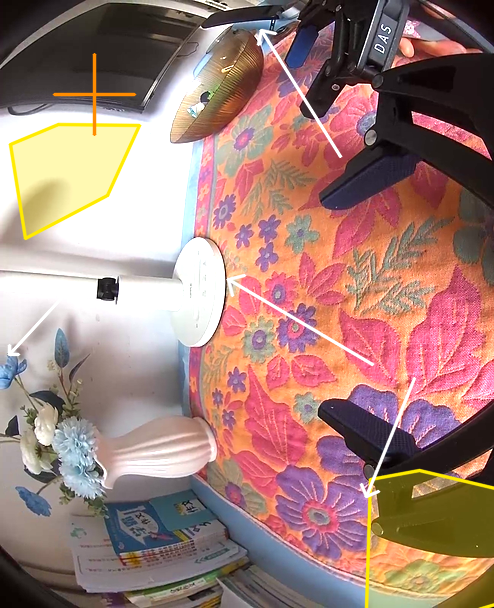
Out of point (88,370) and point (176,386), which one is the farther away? Point (176,386).
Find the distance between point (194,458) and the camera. 25.0cm.
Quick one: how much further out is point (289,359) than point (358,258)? 4.4cm.
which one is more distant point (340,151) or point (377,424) Point (340,151).
